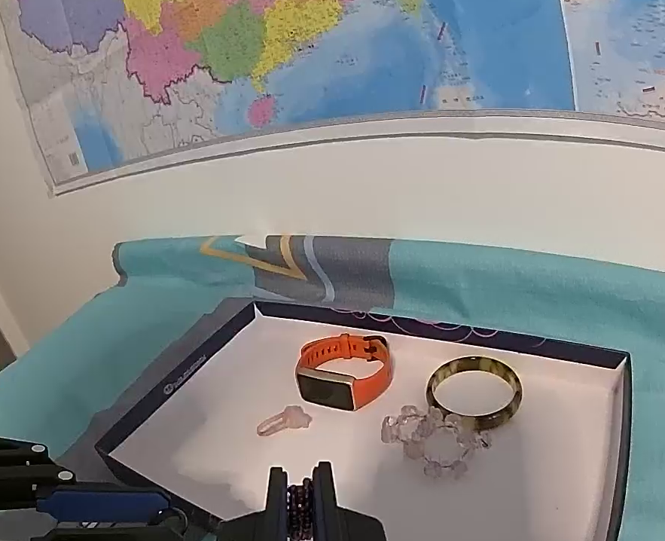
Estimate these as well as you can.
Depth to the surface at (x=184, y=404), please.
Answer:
About 32 cm.
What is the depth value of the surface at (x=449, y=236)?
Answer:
About 39 cm.
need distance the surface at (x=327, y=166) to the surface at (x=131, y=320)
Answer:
About 28 cm.
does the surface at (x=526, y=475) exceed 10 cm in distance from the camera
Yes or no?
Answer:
Yes.
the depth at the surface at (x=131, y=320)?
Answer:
About 49 cm.
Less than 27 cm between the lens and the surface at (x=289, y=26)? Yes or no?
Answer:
No.
